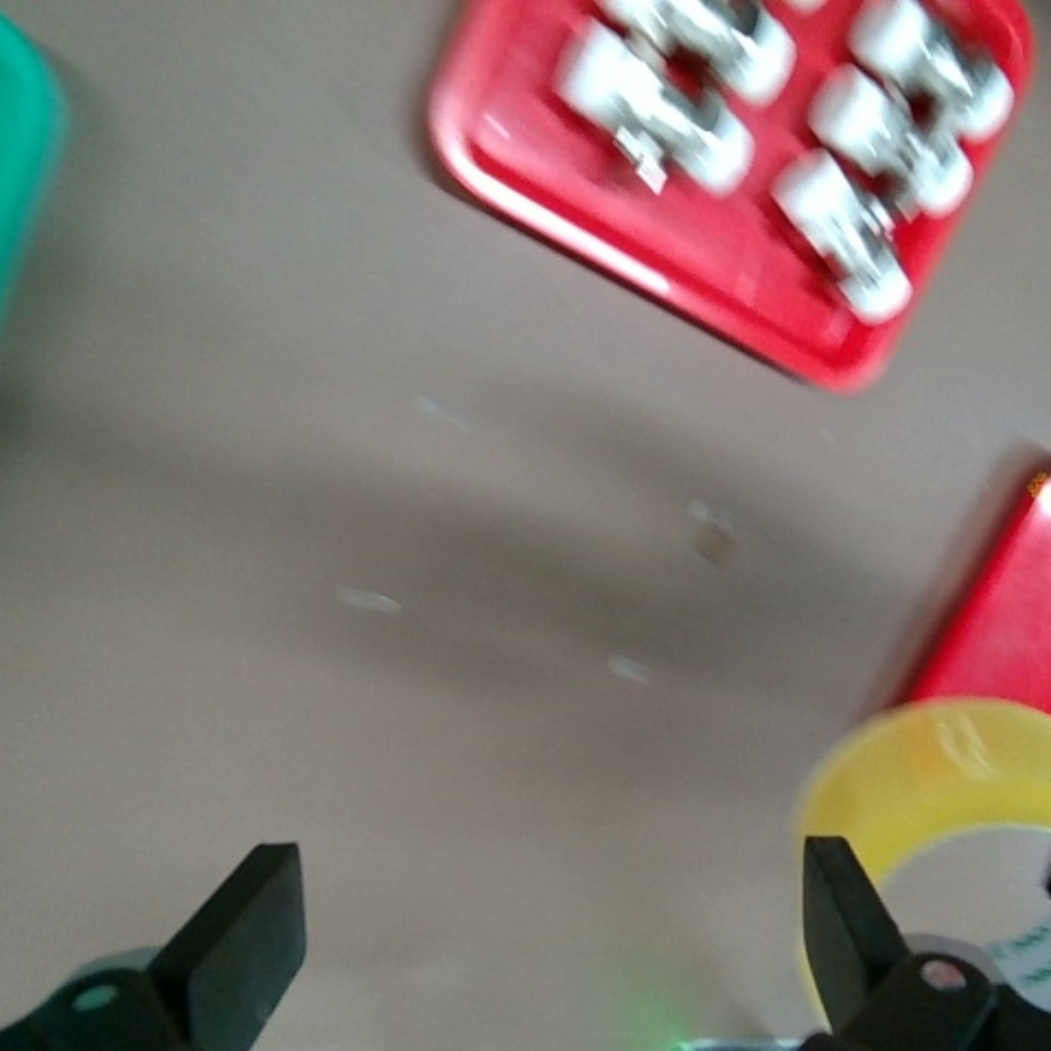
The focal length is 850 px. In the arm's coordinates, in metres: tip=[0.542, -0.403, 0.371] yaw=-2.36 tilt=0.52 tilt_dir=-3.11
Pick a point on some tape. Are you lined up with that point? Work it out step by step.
Tape: at (927, 776)
Where the gripper would land: (333, 391)
Error right in the image ≈ 0.154 m
Error up in the image ≈ -0.079 m
Image right, in the arm's axes = (cos(yaw), sin(yaw)) = (cos(-2.36), sin(-2.36)) = (-0.710, -0.704)
Image up, in the arm's axes = (-sin(yaw), cos(yaw)) = (0.704, -0.710)
Move = error right * image right + error up * image up = 0.154 * (-0.710, -0.704) + (-0.079) * (0.704, -0.710) = (-0.165, -0.052) m
Goal = tip + move = (0.542, -0.403) + (-0.165, -0.052) = (0.377, -0.455) m
Length of the move = sqrt((-0.165)^2 + (-0.052)^2) = 0.173 m
Lined up (within 0.02 m)? 0.173 >= 0.02, so no
